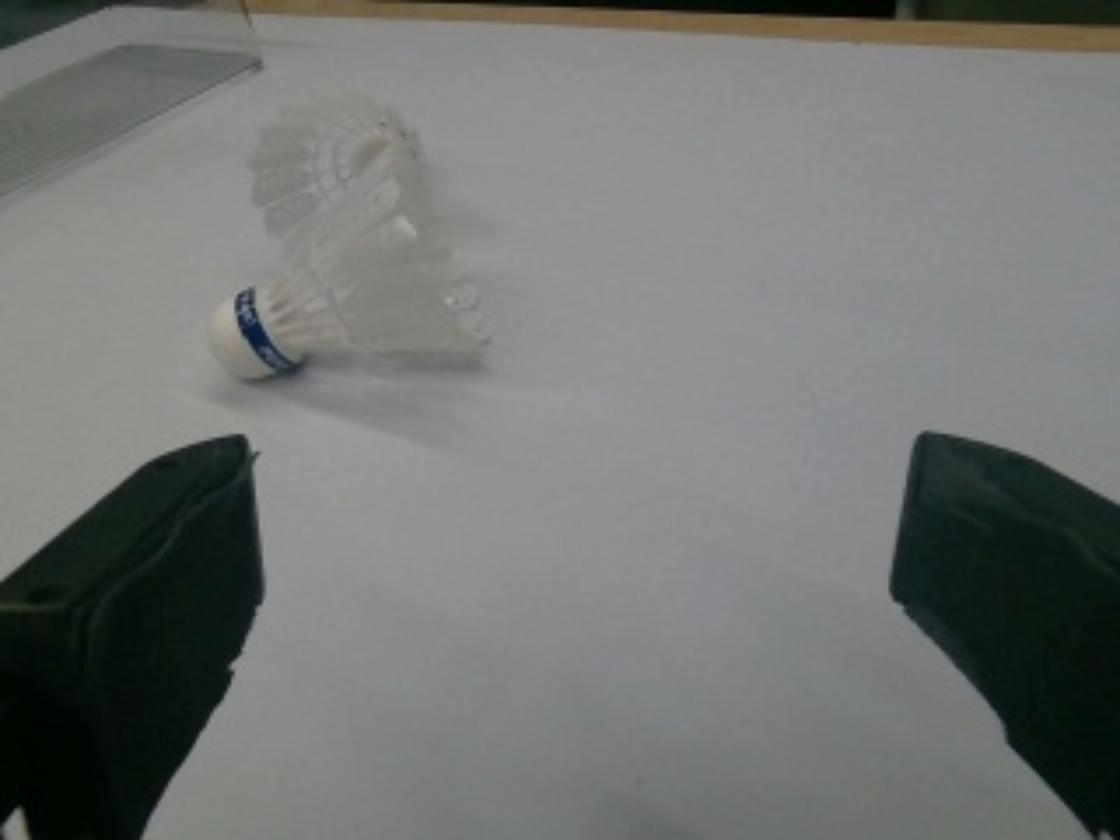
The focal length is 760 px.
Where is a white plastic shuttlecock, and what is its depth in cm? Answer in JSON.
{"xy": [372, 292], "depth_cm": 20.5}
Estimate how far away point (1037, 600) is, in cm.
7.4
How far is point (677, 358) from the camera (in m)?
0.219
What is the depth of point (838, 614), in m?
0.155
